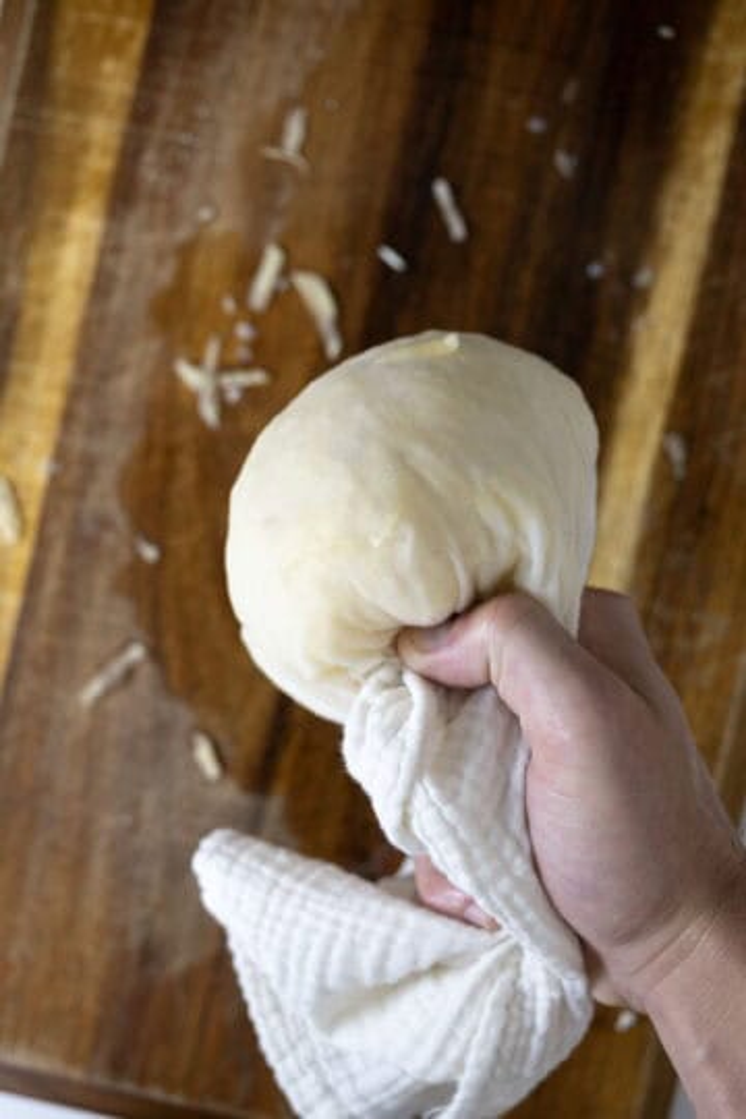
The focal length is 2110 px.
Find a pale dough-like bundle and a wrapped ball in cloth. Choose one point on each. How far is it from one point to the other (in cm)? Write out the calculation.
Pale dough-like bundle: at (407, 506), depth: about 60.0 cm
Wrapped ball in cloth: at (425, 755), depth: about 61.3 cm
Difference in the image plane: about 7.2 cm
Depth difference = 61.3 - 60.0 = 1.3 cm
Straight-line distance = sqrt(difference in the image plane^2 + depth difference^2) = sqrt(7.2^2 + 1.3^2) = 7.3 cm
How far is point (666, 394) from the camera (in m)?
0.827
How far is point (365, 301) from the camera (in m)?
0.828
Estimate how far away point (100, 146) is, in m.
0.834
